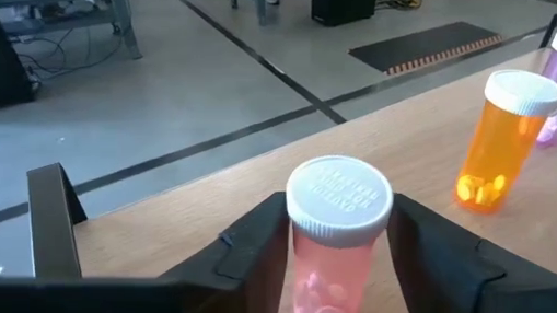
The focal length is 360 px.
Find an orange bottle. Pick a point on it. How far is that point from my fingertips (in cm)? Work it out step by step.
Where the fingertips would meet: pixel (344, 210), depth ≈ 11.0 cm
Orange bottle: pixel (503, 142), depth ≈ 14.3 cm
Forward = object depth - fingertip depth = 14.3 - 11.0 = 3.3 cm
Right of the fingertips ≈ 6.8 cm
Down from the fingertips ≈ -2.1 cm
Total distance = √(forward² + right² + down²) = √(3.3² + 6.8² + (-2.1)²) = 7.8 cm
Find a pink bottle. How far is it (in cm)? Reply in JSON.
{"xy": [336, 244], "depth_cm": 8.8}
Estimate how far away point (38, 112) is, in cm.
193.1
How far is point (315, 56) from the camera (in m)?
2.601
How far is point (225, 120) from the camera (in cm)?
190.9
